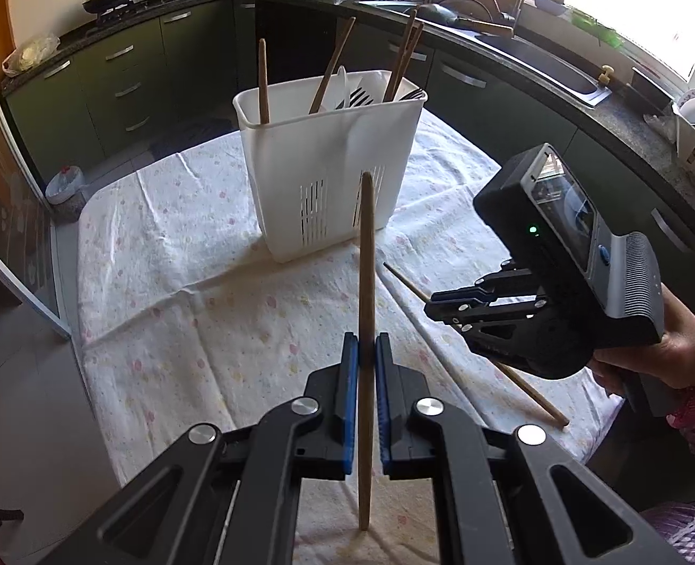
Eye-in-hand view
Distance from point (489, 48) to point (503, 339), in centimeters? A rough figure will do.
79 centimeters
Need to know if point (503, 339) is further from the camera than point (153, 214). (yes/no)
no
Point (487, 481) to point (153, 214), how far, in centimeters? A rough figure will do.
41 centimeters
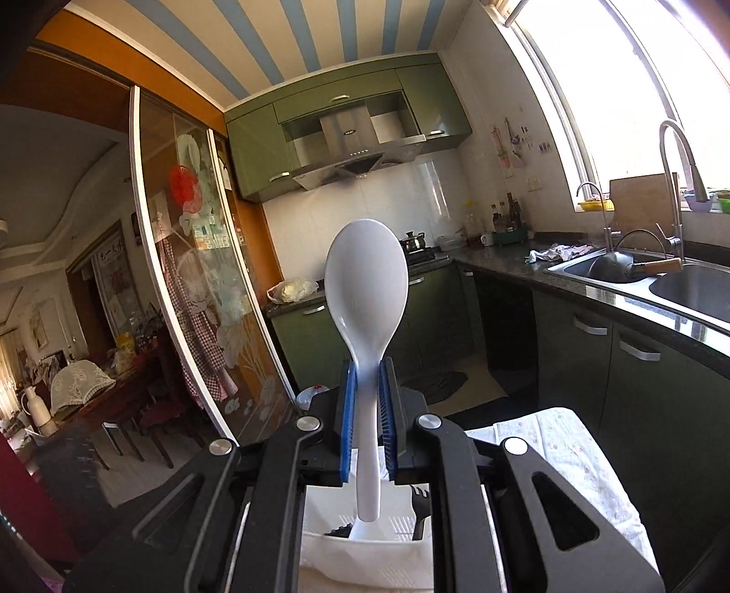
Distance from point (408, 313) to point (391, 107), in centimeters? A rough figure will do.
168 centimeters
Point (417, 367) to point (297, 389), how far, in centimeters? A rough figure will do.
89 centimeters
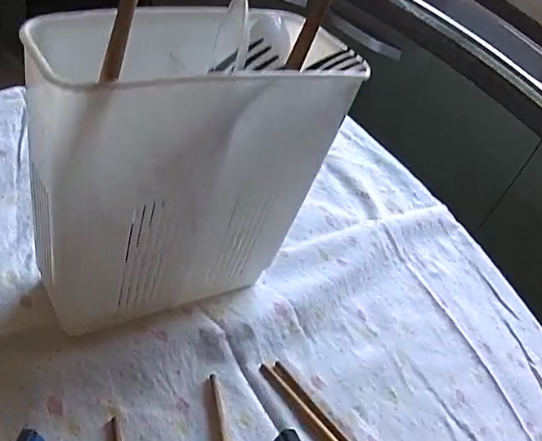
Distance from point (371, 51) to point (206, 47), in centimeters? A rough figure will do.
60 centimeters
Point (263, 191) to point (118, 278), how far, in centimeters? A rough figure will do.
8 centimeters
